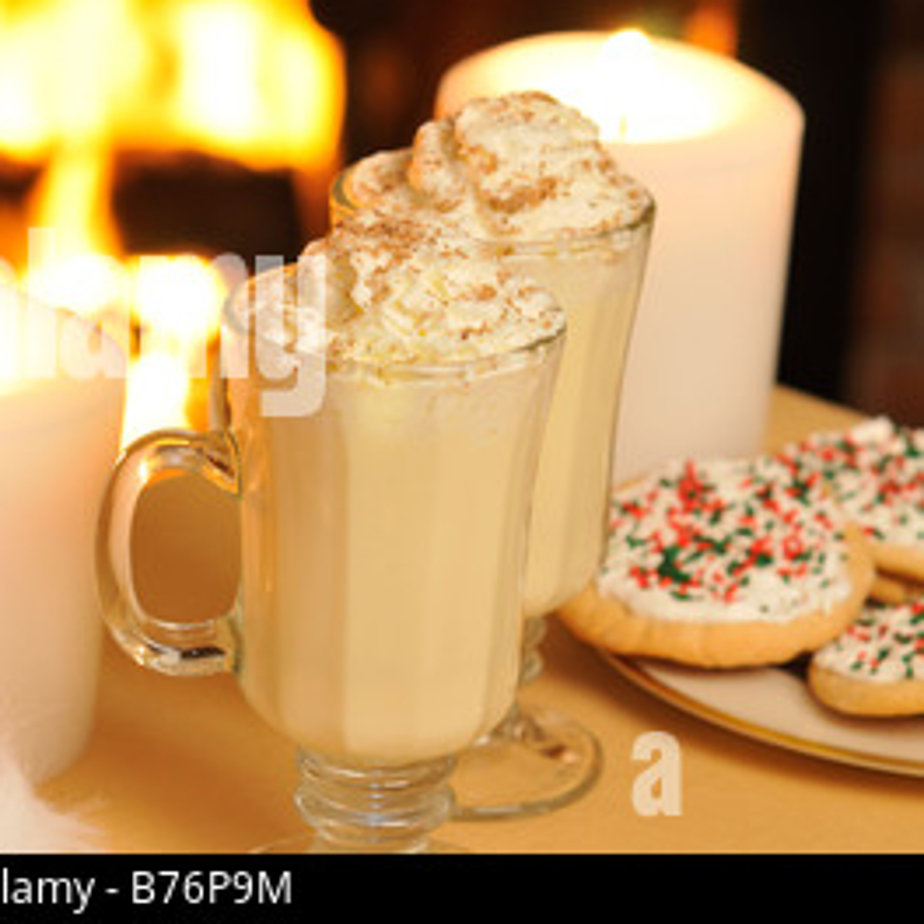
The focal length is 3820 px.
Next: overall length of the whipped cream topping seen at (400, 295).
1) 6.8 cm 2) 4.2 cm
1
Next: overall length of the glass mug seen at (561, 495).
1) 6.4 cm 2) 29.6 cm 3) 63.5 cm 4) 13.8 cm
4
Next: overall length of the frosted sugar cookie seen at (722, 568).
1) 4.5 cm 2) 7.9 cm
2
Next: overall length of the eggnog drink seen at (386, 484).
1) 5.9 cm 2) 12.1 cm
2
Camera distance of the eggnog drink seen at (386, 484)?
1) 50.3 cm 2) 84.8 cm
2
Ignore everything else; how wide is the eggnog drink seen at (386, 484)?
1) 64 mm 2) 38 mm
1
